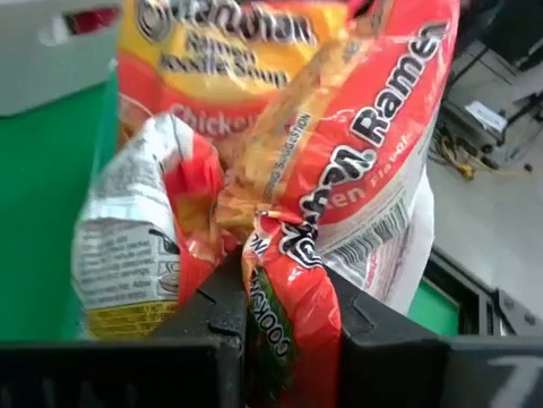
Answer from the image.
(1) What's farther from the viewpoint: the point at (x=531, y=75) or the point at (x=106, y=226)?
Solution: the point at (x=531, y=75)
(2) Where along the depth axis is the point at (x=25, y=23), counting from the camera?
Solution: 172 millimeters
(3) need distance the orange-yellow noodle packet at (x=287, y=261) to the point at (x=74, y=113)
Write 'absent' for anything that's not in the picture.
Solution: 226 millimeters
